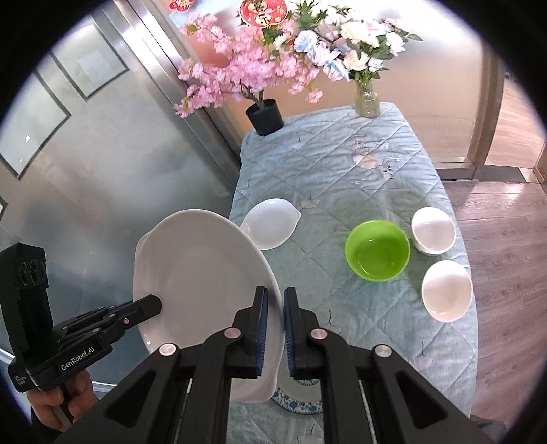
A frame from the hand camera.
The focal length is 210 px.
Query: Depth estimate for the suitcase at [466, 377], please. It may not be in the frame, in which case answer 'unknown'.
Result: unknown
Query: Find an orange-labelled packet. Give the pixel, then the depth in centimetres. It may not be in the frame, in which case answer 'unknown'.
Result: unknown
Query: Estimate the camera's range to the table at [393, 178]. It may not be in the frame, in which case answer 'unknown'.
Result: It's roughly 45.6 cm from the lens.
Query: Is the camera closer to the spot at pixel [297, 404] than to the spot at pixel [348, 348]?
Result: nope
